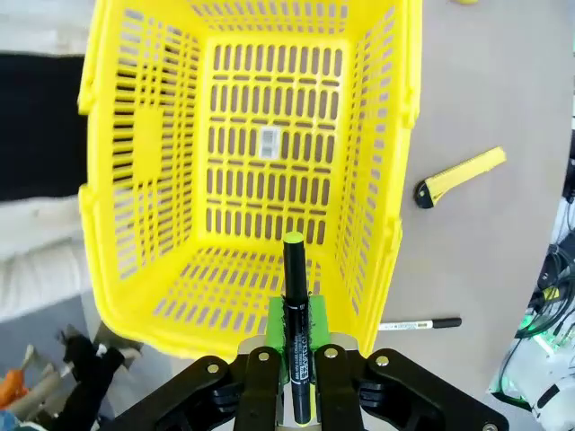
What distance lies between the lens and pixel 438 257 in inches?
16.67

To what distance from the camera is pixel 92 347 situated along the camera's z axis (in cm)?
169.9

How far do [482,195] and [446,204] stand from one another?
0.057 m

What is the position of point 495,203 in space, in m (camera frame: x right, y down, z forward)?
(0.285, -0.038, 0.393)

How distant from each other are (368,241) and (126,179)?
0.230 metres

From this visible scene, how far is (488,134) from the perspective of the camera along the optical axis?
367 millimetres

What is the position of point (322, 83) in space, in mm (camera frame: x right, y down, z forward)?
(36, -181, 369)

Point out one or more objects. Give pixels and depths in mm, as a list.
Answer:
- white label (267,143): 394 mm
- pen (296,297): 134 mm

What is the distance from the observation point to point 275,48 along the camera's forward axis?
1.172 ft

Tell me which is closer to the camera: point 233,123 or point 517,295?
point 233,123

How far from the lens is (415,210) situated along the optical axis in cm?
40.7

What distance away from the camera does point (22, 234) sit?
268mm

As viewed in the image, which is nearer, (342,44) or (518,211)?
(342,44)

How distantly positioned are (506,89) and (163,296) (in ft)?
1.652

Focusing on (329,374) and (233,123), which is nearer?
(329,374)

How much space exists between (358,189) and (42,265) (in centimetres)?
41.5

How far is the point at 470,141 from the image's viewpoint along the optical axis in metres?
0.372

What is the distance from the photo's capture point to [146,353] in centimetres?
168.1
